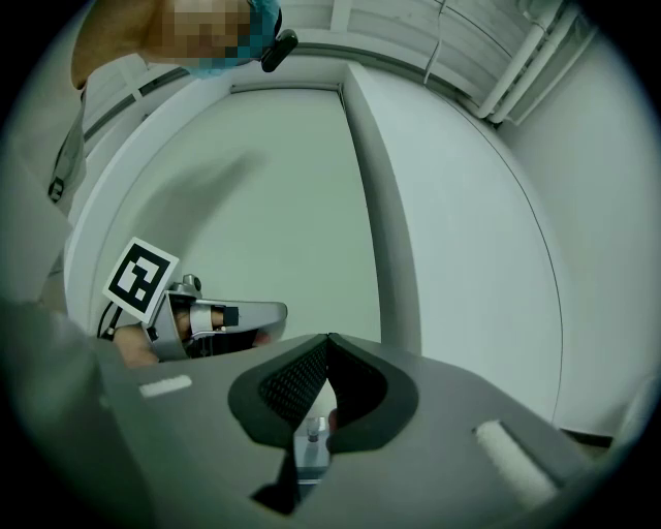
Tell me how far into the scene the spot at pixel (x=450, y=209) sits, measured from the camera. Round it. 23 centimeters
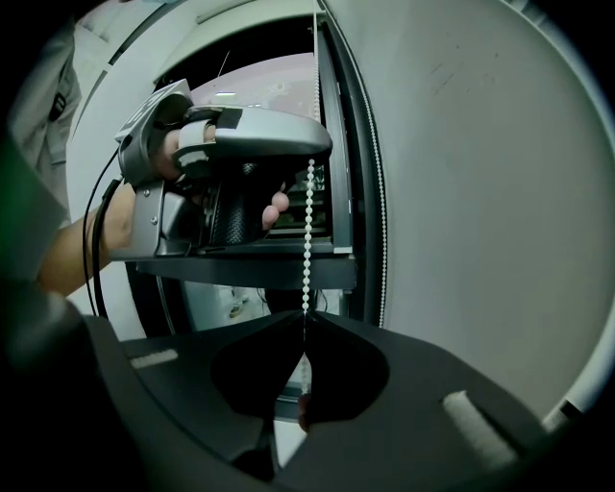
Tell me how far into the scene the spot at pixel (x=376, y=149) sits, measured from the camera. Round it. 20 centimeters
